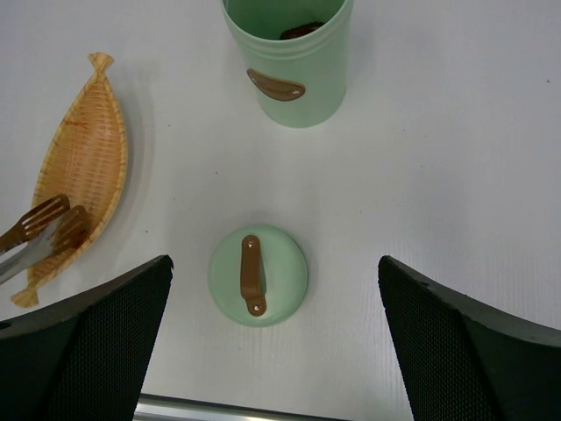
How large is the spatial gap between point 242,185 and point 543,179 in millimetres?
321

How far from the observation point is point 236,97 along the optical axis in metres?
0.415

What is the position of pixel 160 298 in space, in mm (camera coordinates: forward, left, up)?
(139, 49, -35)

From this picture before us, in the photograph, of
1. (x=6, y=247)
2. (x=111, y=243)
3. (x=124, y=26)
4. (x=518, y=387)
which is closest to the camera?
(x=518, y=387)

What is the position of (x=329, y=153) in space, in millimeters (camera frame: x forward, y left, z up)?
(389, -55, 68)

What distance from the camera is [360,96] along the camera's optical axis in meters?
0.394

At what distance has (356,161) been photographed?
0.383 metres

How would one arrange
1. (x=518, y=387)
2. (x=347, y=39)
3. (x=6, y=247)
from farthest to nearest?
(x=6, y=247), (x=347, y=39), (x=518, y=387)

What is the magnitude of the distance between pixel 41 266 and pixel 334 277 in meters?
0.322

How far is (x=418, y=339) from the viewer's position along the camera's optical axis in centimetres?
10.5

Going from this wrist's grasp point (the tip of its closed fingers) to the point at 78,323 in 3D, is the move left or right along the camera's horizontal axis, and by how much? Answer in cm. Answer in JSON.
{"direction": "left", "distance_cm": 4.6}

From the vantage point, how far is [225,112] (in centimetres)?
41.4

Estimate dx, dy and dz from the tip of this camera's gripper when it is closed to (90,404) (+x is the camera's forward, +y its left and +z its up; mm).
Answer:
(-60, 46, -30)

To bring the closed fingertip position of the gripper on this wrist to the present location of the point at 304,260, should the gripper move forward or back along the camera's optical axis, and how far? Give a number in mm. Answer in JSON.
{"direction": "forward", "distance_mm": 214}

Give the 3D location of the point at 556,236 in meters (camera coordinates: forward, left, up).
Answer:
(0.344, -0.280, -0.023)

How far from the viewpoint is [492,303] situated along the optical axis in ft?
1.124

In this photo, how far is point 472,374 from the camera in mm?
75

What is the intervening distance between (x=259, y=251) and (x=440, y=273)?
189 millimetres

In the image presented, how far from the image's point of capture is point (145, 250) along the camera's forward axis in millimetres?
401

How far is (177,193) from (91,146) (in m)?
0.127

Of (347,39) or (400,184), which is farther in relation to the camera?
(400,184)

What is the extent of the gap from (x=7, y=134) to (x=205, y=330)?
0.373 m

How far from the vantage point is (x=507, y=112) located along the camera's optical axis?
0.369 metres

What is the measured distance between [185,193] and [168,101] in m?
0.121

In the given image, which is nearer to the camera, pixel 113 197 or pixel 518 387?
pixel 518 387

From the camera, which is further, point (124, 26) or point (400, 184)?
point (124, 26)

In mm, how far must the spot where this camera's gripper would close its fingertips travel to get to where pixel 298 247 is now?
217
